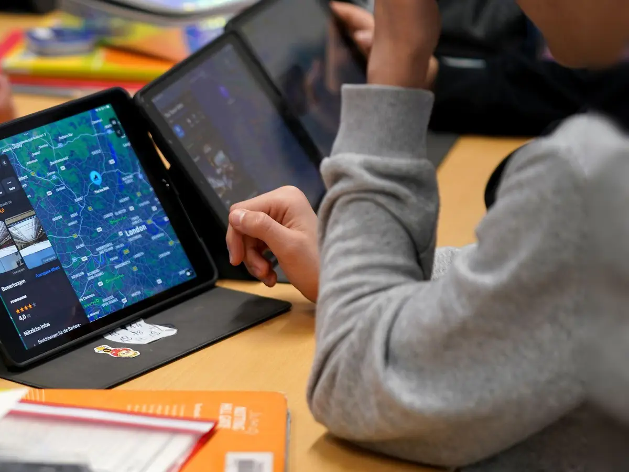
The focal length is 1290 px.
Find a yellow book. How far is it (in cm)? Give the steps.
Pixel: (86, 64)
Endpoints: (0, 62), (170, 67)
Apparent size = √((170 - 0)² + (67 - 62)²) = 170 px
Physical size ≈ 22.7 cm
Distance = focal length · physical size / apparent size = 1290 · 22.7 / 170 = 172.3 cm
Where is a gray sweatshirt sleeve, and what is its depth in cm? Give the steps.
Pixel: (452, 321)
Endpoints: (405, 89), (465, 462)
Apparent size = √((465 - 405)² + (462 - 89)²) = 378 px
Physical size ≈ 24.3 cm
Distance = focal length · physical size / apparent size = 1290 · 24.3 / 378 = 82.9 cm
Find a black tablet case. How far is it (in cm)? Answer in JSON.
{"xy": [79, 365], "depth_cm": 101.1}
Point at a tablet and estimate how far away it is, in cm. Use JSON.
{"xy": [61, 225], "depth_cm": 105.8}
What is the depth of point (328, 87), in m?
1.439
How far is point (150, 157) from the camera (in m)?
1.141
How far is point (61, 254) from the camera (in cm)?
105.0
